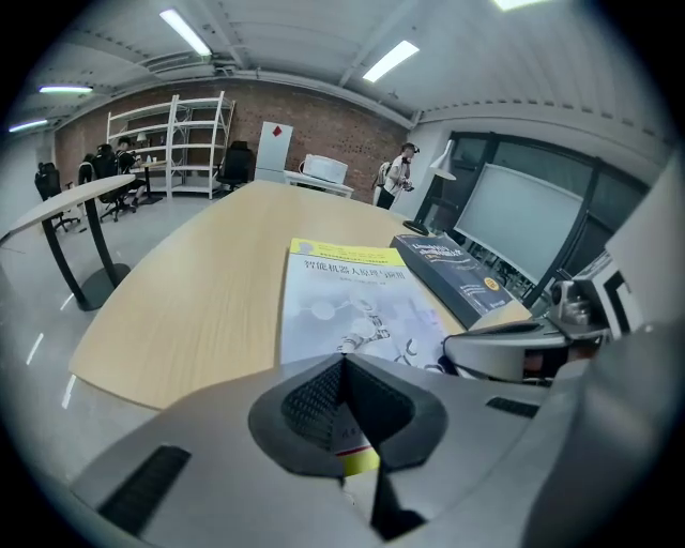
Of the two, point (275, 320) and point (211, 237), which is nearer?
point (275, 320)

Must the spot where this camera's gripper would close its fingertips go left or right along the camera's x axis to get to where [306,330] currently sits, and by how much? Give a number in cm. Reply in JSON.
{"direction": "left", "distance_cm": 4.0}

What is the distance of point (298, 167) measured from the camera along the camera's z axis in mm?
3056

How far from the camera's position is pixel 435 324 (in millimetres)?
179

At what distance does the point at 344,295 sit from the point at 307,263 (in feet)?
0.225

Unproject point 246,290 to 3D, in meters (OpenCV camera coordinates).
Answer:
(-0.102, 0.017, 0.161)

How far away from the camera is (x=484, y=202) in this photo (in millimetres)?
1878

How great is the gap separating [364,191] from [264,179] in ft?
7.410

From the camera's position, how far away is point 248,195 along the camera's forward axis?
0.467 metres

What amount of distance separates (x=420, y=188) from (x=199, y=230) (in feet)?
11.662

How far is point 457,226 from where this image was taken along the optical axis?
7.732 feet

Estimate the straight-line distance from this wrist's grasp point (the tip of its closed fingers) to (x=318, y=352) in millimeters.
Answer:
36

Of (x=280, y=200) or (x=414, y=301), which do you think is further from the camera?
(x=280, y=200)

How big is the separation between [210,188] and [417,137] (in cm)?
434.0

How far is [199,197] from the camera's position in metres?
2.445

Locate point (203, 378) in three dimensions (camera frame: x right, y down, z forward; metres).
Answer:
(-0.096, 0.073, 0.081)

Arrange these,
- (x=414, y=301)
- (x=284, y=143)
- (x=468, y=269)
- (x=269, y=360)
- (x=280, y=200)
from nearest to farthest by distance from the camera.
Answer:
(x=269, y=360) → (x=414, y=301) → (x=468, y=269) → (x=280, y=200) → (x=284, y=143)

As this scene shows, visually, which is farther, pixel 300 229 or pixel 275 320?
pixel 300 229

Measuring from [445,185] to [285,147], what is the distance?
304.1 cm

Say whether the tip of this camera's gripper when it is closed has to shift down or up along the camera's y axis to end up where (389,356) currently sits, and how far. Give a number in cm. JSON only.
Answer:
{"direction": "down", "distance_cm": 2.4}

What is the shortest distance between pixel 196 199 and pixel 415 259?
3.817m

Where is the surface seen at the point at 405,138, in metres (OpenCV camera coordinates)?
(1.529, -3.235, 3.025)

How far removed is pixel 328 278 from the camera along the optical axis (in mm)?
201

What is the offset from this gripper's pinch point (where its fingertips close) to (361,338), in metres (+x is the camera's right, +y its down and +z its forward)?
(0.011, 0.007, 0.037)

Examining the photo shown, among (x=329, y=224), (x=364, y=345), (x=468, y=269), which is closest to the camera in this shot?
(x=364, y=345)

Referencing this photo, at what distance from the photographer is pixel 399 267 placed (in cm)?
25.8

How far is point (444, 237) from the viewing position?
0.398 metres
